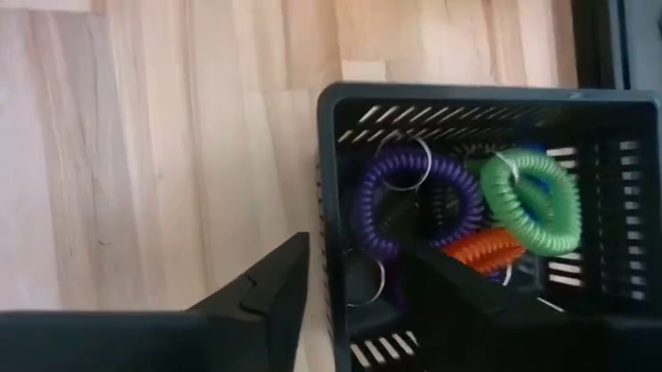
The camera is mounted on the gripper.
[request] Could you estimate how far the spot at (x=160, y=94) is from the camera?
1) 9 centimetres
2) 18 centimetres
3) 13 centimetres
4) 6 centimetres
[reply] 3
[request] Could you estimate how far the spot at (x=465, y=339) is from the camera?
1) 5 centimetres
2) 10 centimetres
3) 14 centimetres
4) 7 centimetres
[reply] 4
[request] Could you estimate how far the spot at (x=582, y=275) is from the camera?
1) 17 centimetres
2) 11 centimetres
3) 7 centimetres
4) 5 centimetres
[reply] 1
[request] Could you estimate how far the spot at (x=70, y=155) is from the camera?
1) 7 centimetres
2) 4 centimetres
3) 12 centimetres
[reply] 3
